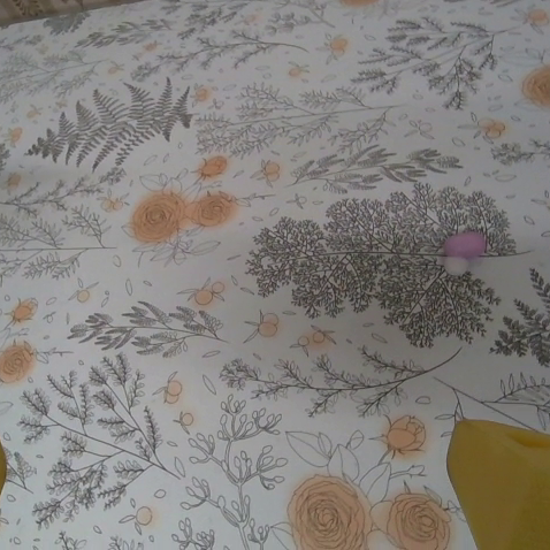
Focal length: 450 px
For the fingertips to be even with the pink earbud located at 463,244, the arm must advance 16.1 cm.
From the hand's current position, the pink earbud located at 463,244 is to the right.
